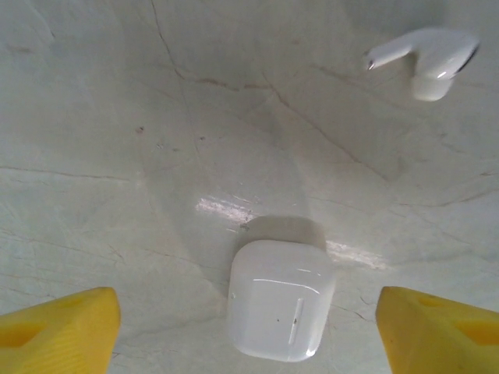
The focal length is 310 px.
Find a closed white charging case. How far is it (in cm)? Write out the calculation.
Position in the image: (281, 300)
Opposite edges: (228, 292), (329, 308)
Apparent size = √((329 - 228)² + (308 - 292)²) = 102 px
Actual size ≈ 4.4 cm
Depth = focal length · actual size / apparent size = 310 · 4.4 / 102 = 13.4 cm
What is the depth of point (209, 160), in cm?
12.6
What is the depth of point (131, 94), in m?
0.12
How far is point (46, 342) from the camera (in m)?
0.06
